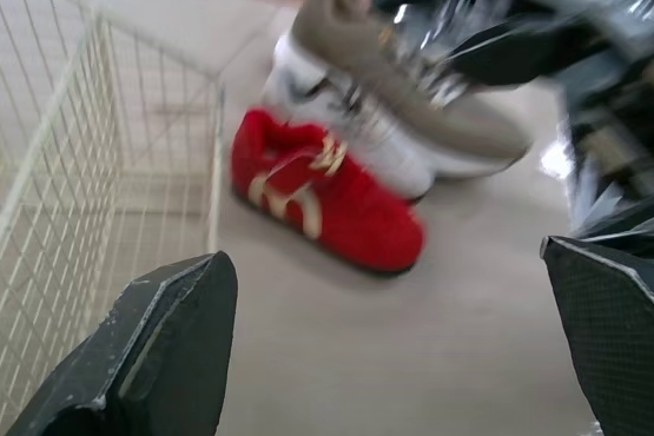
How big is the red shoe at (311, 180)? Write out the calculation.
Actual span ≈ 16.2 cm
Edges: (236, 136), (422, 246)
Span in the image = √((422 − 236)² + (246 − 136)²) = 216 px
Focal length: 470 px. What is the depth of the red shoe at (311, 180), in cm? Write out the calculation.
Distance = focal length × actual span ÷ span in the image = 470 × 16.2 ÷ 216 = 35.2 cm
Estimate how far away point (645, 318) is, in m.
0.068
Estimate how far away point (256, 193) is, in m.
0.347
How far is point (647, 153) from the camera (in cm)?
18.6
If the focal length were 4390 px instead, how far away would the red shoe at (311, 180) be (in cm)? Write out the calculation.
Distance = focal length × actual span ÷ span in the image = 4390 × 16.2 ÷ 216 = 329.2 cm
